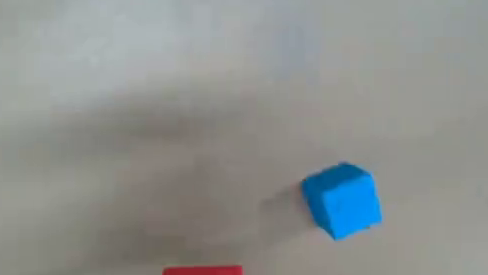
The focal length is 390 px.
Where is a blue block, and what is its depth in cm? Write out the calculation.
Pixel: (340, 195)
Opposite edges: (330, 168), (356, 230)
Span in pixels = √((356 − 330)² + (230 − 168)²) = 67 px
Physical span ≈ 4.5 cm
Distance from the camera = focal length × physical span ÷ span in pixels = 390 × 4.5 ÷ 67 = 26.2 cm
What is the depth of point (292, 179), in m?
0.268
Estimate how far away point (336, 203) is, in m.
0.242
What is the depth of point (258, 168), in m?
0.260
